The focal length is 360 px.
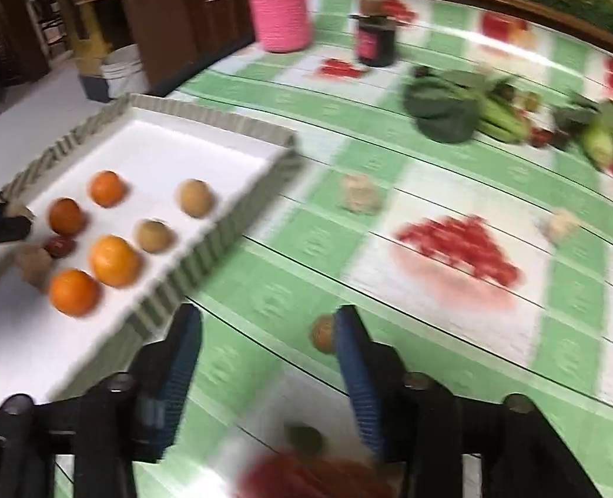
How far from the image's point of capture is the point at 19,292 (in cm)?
22.0

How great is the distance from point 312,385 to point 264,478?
5.7 centimetres

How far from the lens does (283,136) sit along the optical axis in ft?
0.89

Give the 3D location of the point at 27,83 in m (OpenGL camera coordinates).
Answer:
(-2.779, 1.637, -2.555)

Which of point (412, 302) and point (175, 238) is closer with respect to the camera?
point (412, 302)

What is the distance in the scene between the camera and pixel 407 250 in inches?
9.45

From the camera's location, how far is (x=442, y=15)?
1.432 ft

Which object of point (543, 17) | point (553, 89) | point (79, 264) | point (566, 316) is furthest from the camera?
point (543, 17)

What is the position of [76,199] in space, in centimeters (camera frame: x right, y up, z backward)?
(-21.2, 4.3, -28.3)

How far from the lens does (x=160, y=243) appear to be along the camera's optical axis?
0.762ft

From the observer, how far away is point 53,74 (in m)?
2.56

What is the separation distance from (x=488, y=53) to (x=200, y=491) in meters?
0.58

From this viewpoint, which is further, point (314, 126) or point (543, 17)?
point (543, 17)

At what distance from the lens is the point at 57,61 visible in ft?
9.35

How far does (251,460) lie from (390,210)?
191 mm

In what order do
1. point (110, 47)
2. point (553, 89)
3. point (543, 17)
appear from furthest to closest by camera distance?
1. point (110, 47)
2. point (543, 17)
3. point (553, 89)

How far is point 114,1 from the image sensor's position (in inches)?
57.53

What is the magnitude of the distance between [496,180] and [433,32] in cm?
32.0

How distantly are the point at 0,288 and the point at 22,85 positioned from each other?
3.91 meters

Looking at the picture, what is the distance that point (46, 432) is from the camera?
0.06 m

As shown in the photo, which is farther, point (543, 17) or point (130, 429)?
point (543, 17)

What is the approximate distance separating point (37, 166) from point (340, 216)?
0.950 feet

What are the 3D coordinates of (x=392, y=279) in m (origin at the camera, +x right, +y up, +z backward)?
(0.055, -0.020, -0.227)
